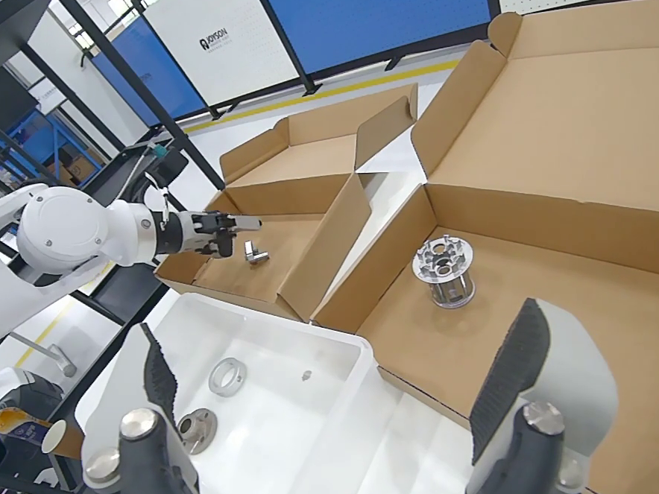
**Placing a thin print of this photo face down on a lightbox and looking down through the paper, which side would the toothed metal hub appear on: right or left?**
left

**For someone behind the camera facing the same way, is the toothed metal hub on their left-hand side?**
no

